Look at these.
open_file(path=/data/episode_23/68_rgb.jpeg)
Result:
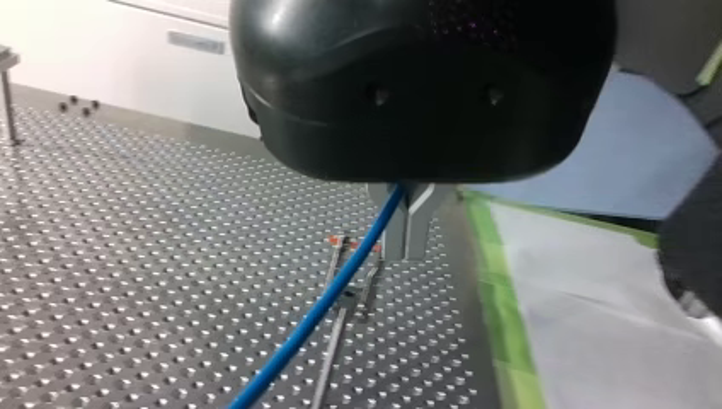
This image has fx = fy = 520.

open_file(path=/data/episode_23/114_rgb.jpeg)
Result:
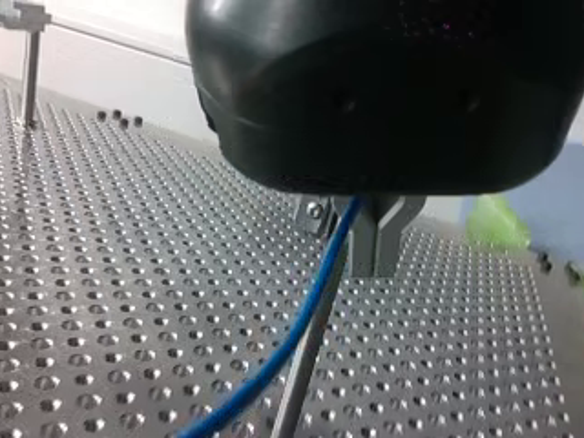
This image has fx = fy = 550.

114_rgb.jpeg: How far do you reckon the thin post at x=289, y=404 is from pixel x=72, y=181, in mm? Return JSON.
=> {"value_mm": 327}
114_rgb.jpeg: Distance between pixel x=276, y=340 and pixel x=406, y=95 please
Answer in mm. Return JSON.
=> {"value_mm": 241}
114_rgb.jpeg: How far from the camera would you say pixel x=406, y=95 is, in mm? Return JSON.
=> {"value_mm": 82}
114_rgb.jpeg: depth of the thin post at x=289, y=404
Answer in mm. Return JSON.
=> {"value_mm": 197}
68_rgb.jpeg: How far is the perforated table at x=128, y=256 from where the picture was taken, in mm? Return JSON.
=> {"value_mm": 483}
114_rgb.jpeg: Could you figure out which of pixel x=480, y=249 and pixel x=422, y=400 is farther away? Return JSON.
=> {"value": "pixel x=480, y=249"}
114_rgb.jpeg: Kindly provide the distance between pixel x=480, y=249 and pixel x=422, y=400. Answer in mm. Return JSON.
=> {"value_mm": 311}
